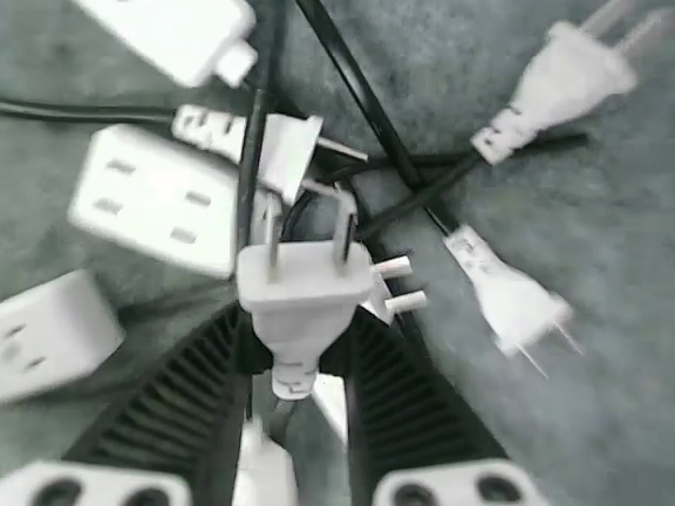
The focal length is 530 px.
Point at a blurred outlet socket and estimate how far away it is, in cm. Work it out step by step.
Location: (19, 343)
Edges: (10, 298), (48, 390)
Span in pixels = sqrt((48 - 10)^2 + (390 - 298)^2) = 100 px
Real span: about 3.7 cm
Depth = focal length * real span / span in pixels = 530 * 3.7 / 100 = 19.6 cm
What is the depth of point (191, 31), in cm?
15.5
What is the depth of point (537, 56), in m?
0.164
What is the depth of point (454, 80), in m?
0.170
